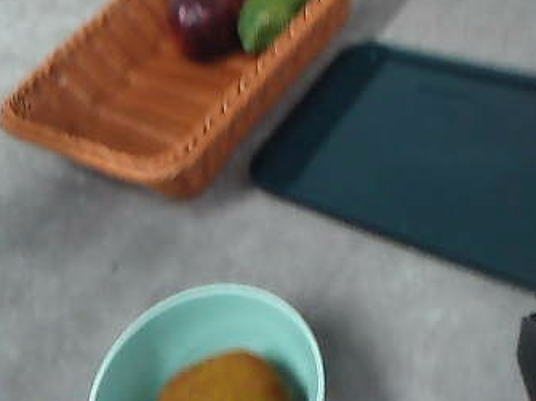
To line up with the bowl at [205, 320], the gripper must shift left.
The approach-axis offset between the TCP and the bowl at [205, 320] is 0.234 m.
